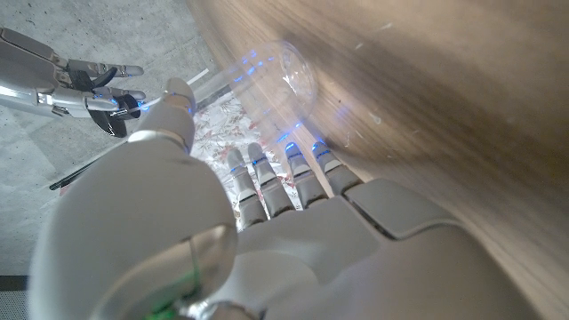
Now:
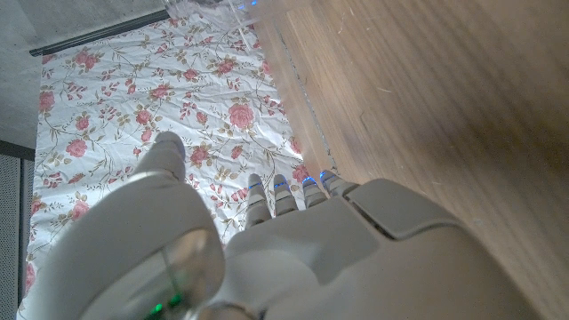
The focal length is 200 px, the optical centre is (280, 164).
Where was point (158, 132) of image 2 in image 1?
hidden
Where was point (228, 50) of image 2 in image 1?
[226, 138]
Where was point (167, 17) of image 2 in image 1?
hidden
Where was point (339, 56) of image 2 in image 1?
[351, 165]
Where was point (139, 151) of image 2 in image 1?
hidden
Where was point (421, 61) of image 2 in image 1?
[503, 221]
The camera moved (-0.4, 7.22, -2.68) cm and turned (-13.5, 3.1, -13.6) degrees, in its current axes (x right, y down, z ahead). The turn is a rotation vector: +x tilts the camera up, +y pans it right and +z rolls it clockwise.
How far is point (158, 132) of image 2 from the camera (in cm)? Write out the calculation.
In image 1: hidden, so can't triangulate
Depth ≈ 64.8 cm
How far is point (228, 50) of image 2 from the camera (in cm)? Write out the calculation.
In image 1: (226, 138)
Lens distortion: small, but non-square pixels can throw off triangulation
Depth ≈ 72.9 cm
